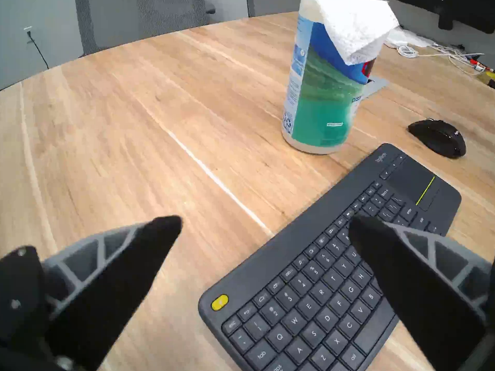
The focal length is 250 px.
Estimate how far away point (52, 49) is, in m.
1.761
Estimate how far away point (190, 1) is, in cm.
89.1
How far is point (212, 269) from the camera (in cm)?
24.2
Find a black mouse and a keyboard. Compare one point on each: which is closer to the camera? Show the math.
Black mouse: at (441, 137), depth ≈ 40.9 cm
Keyboard: at (302, 317), depth ≈ 20.0 cm
Depths: 20.0 < 40.9
Closer: keyboard
